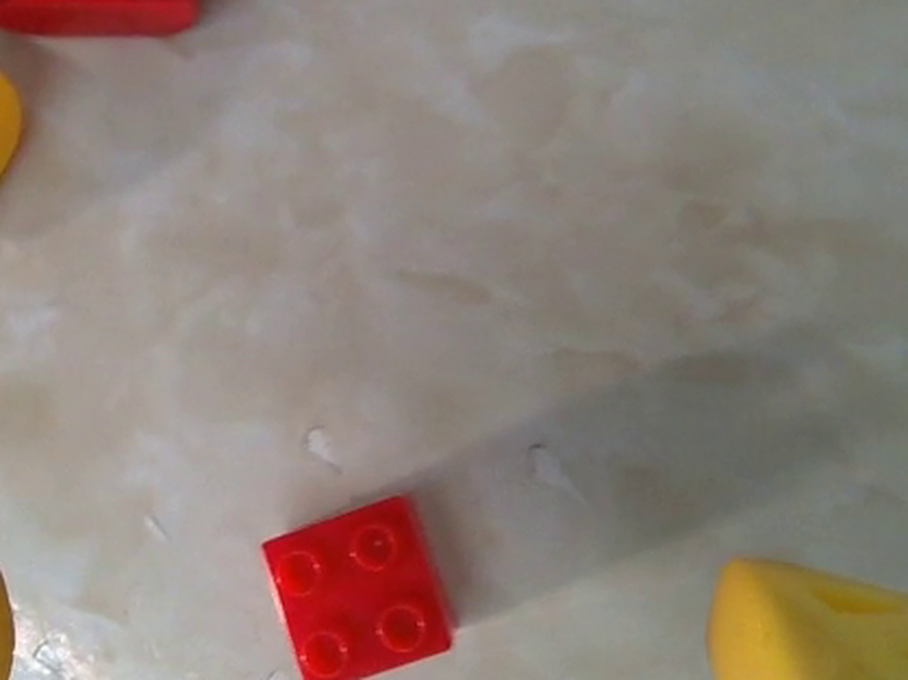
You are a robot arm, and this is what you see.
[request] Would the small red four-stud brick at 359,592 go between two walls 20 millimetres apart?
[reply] No
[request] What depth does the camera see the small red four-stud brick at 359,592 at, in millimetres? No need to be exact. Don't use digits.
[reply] One hundred seventy millimetres
